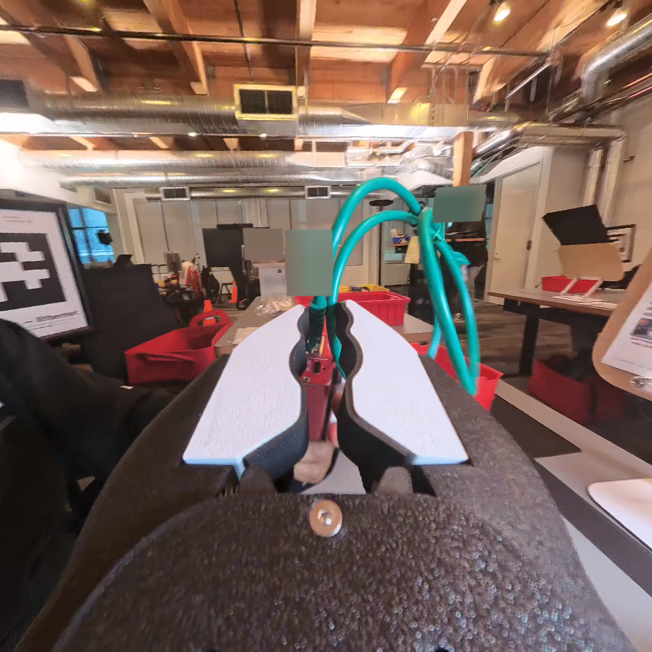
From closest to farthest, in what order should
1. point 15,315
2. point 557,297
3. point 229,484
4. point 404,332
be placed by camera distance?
point 229,484
point 15,315
point 404,332
point 557,297

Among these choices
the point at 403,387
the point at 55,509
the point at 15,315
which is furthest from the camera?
the point at 15,315

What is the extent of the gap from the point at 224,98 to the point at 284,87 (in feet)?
2.281

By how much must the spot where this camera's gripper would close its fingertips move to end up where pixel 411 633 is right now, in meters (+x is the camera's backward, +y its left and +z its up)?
(0.106, -0.012, -0.051)

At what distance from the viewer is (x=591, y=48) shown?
3.253m

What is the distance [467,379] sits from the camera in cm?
13.1

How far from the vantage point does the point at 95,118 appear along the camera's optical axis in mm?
3068

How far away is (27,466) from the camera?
11.80 inches

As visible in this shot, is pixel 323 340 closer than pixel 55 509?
Yes

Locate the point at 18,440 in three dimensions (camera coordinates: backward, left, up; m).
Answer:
(-0.303, 0.340, -0.127)

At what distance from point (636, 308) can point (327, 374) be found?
1.414 feet

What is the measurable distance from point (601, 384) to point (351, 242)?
2195mm

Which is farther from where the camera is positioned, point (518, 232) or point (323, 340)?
point (518, 232)

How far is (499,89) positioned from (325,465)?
520.2cm

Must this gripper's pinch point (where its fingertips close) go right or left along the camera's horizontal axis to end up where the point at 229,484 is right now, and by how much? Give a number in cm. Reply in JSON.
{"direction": "left", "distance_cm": 2.1}

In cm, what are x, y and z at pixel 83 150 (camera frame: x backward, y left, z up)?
(-455.2, 403.2, 291.3)

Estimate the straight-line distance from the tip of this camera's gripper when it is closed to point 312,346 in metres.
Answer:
0.021

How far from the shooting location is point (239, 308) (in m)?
4.039

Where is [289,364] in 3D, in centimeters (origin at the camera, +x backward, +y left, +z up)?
(-9.0, 1.2, -1.3)

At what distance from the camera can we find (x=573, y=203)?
4.295 metres

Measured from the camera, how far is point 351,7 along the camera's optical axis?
276.3 centimetres

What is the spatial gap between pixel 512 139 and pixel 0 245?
196.93 inches

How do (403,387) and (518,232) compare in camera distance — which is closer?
(403,387)

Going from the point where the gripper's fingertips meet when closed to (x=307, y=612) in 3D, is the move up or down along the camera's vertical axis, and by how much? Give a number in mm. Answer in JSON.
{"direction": "down", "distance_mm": 50}

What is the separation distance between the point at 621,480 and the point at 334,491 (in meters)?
0.394

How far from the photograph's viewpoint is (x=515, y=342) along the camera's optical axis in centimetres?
320.3

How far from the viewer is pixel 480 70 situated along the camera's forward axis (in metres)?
3.744
